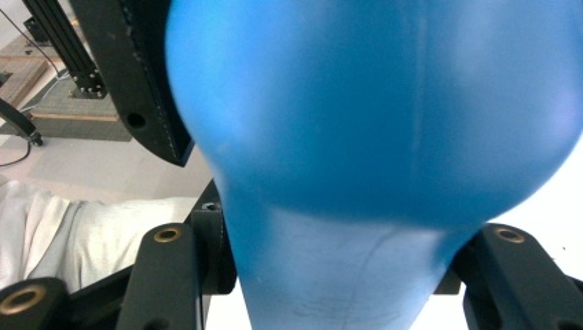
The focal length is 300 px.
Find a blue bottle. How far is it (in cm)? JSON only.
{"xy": [381, 113], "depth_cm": 3.9}
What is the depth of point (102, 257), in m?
0.375
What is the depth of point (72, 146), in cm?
121.3
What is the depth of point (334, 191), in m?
0.044
